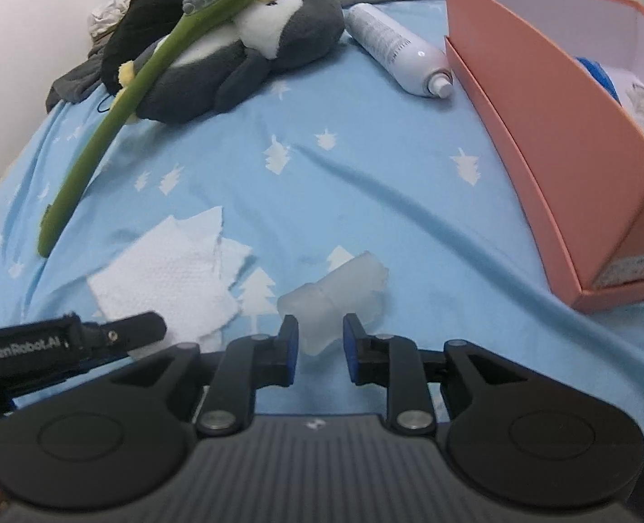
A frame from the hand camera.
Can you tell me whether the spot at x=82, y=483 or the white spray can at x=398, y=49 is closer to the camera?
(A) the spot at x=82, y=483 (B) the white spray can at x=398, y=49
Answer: A
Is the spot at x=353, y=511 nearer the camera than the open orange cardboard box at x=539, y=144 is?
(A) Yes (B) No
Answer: A
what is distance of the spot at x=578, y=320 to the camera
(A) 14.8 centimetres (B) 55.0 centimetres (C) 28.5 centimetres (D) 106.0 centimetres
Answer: A
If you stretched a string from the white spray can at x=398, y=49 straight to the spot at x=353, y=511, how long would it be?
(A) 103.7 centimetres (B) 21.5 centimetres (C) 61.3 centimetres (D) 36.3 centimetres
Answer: D
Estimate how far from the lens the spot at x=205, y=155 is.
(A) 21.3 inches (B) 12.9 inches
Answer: B
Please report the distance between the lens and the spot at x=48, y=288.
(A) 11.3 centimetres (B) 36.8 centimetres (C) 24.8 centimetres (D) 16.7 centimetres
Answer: C
